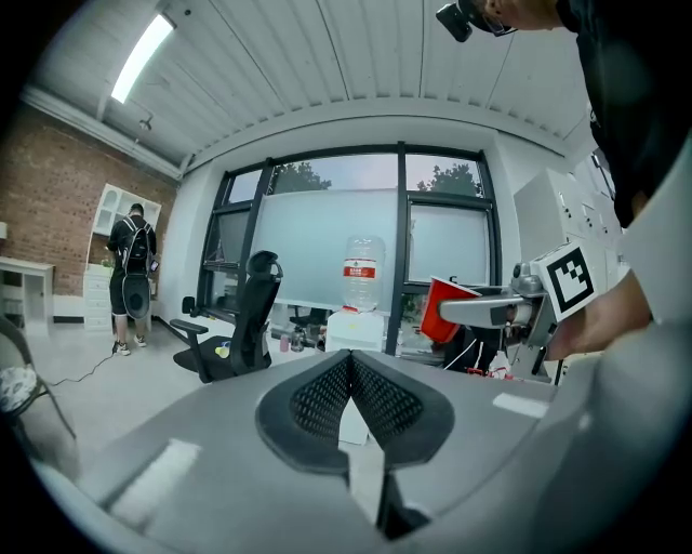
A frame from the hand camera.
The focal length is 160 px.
So how far away from us is the surface at (463,291) in this picture?
A) 0.3 feet B) 0.6 feet
Answer: B
Which would the camera see as farther away: the surface at (372,140) or the surface at (292,179)?
A) the surface at (372,140) B) the surface at (292,179)
Answer: B
How far does the camera sit from the surface at (253,348)?
A) 4.4 feet B) 2.8 feet
Answer: B
